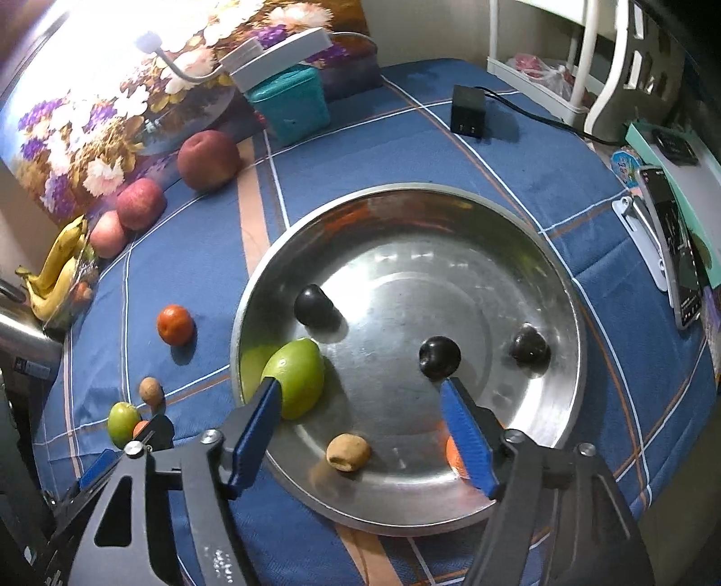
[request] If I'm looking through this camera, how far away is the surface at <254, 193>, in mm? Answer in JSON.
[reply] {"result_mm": 262}
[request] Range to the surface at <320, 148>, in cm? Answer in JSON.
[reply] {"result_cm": 27.1}
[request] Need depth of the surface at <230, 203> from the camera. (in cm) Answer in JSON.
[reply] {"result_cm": 26.6}
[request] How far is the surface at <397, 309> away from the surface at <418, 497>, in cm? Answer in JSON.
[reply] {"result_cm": 13.0}
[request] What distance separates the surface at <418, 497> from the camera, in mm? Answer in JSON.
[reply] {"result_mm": 140}
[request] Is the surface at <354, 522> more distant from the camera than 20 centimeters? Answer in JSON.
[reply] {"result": false}
